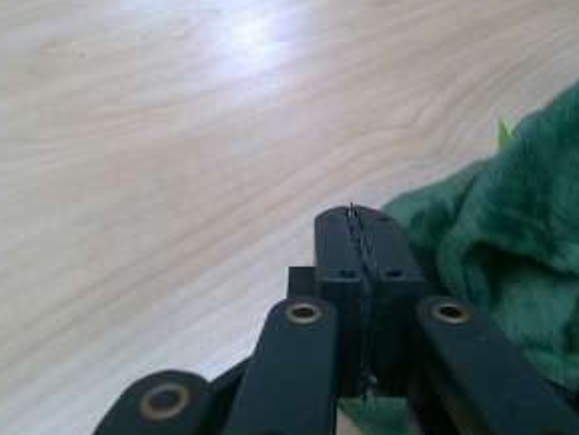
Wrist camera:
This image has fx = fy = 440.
Give me the range from the camera to point column 389, row 413. No need to be exact.
Answer:
16 cm.
Estimate the distance from the camera to the cloth near column 569, row 269. No need to be exact.
Answer:
14 cm.
Which object, point column 171, row 21 or point column 91, row 227, has more distance to the camera?
Answer:
Point column 171, row 21.
Point column 249, row 27 or point column 195, row 229: which one is nearer the camera?
Answer:
Point column 195, row 229.
From this vantage point, how far off is point column 499, row 293? No need to be exact.
Answer:
15 cm.
Straight-line distance, point column 171, row 21 to the cloth near column 569, row 269? No need to be exact.
Answer:
28 cm.
What depth would a depth sensor at the camera report for point column 13, row 121? No need to be exact.
Answer:
24 cm.
